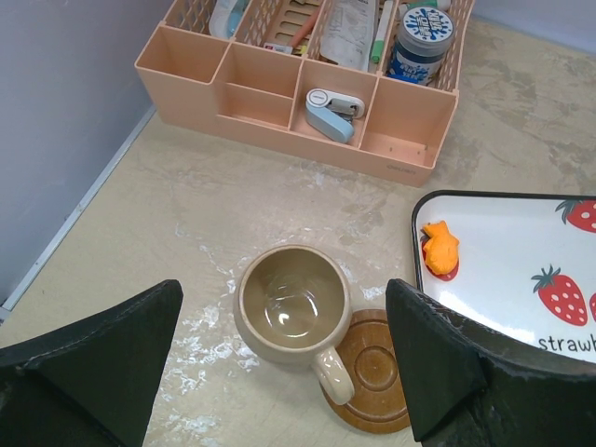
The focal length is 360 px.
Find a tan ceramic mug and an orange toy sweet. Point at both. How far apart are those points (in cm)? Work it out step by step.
Tan ceramic mug: pixel (291, 307), depth ≈ 35.4 cm
Orange toy sweet: pixel (440, 250), depth ≈ 37.0 cm
Gap across the image ≈ 16.1 cm
Depth gap = 37.0 - 35.4 = 1.6 cm
Straight-line distance = sqrt(gap across the image^2 + depth gap^2) = sqrt(16.1^2 + 1.6^2) = 16.2 cm
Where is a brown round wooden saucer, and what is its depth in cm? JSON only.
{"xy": [372, 372], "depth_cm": 33.9}
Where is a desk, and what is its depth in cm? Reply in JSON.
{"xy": [186, 214], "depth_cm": 39.9}
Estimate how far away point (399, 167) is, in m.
0.398
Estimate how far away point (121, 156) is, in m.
0.444
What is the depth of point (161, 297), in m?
0.126
